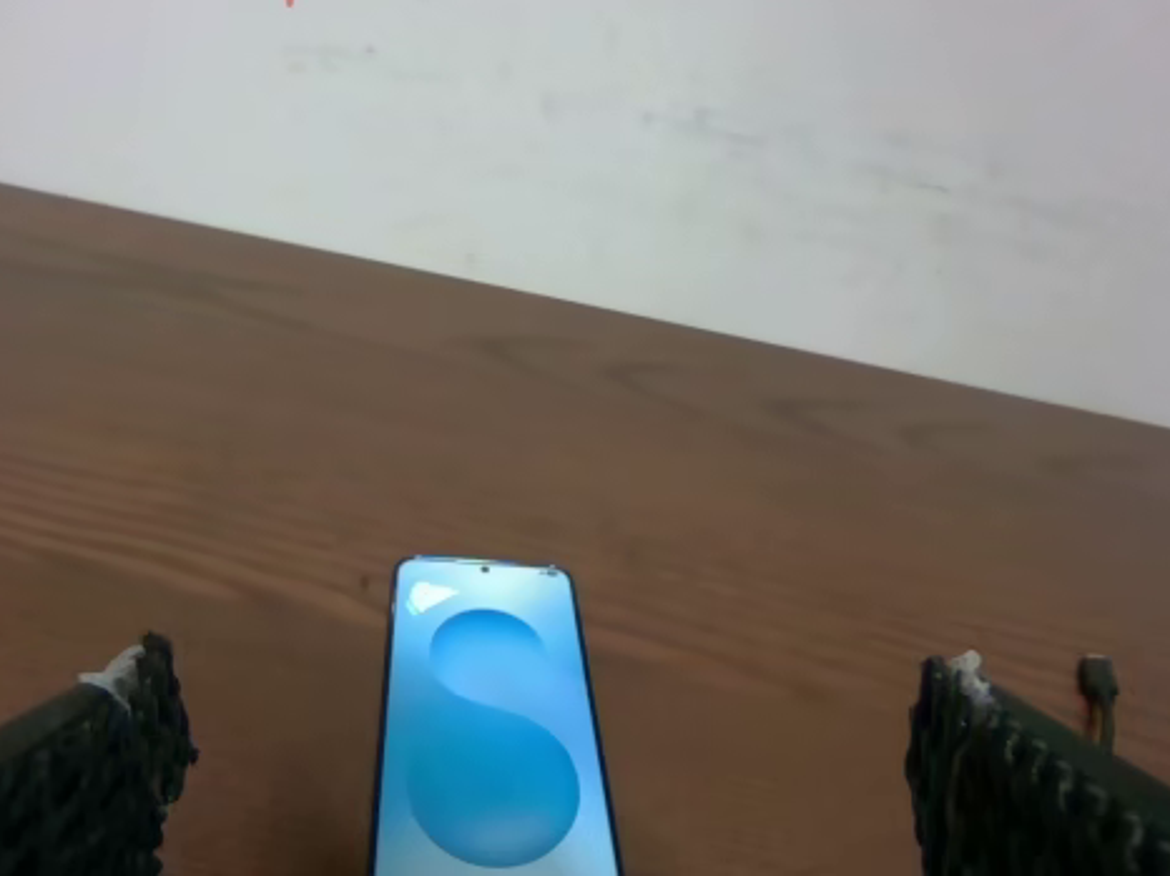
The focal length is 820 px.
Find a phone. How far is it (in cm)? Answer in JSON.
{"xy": [490, 761], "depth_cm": 26.8}
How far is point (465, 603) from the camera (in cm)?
32.2
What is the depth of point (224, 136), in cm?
55.9
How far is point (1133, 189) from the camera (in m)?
0.552
